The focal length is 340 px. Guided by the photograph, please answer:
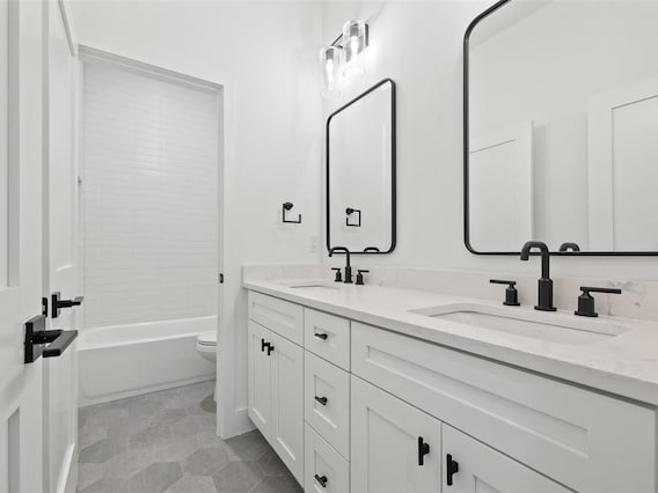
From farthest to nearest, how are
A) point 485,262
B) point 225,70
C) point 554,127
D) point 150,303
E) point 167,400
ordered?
point 150,303
point 167,400
point 225,70
point 485,262
point 554,127

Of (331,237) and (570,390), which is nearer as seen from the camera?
(570,390)

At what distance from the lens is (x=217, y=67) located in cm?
194

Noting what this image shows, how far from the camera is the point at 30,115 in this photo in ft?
2.10

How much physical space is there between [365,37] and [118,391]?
9.15 ft

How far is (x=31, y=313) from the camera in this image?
25.2 inches

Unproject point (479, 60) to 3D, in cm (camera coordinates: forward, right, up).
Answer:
(135, 59, 73)

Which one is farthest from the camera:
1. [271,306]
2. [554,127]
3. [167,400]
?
[167,400]

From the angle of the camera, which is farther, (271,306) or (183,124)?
(183,124)

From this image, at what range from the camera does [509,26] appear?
126 centimetres

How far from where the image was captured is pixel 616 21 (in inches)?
38.7

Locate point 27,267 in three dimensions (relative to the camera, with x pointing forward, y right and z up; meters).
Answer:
(0.62, -0.55, -0.04)

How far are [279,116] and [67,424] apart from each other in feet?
6.06

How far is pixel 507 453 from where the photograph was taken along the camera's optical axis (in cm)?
64

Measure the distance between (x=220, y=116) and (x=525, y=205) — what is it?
1632 millimetres

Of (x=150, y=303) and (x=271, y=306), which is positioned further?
(x=150, y=303)

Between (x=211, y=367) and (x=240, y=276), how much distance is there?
1.21m

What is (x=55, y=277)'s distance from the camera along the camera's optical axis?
92 centimetres

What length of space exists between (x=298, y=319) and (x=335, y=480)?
561mm

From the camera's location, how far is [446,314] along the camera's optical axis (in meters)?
1.18

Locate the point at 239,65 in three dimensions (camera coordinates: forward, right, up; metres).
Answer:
(2.02, -0.53, 1.08)

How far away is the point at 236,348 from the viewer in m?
1.97

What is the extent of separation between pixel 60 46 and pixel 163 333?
2.63m
